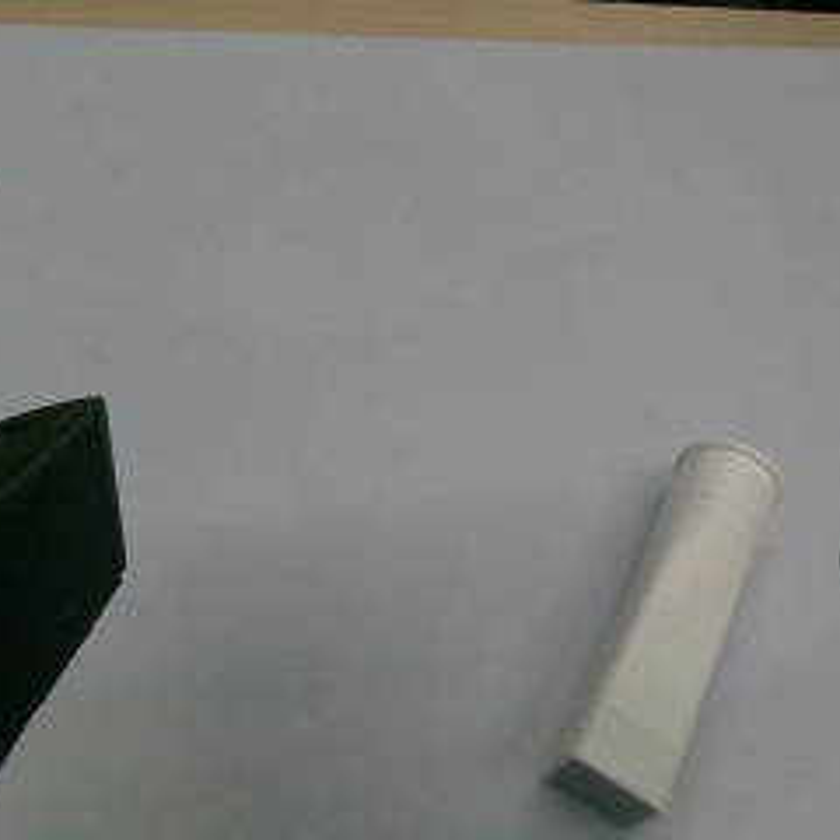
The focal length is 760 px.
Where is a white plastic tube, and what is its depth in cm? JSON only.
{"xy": [670, 628], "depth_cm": 15.6}
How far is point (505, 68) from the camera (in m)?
0.335
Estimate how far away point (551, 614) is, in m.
0.179
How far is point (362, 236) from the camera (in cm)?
25.2
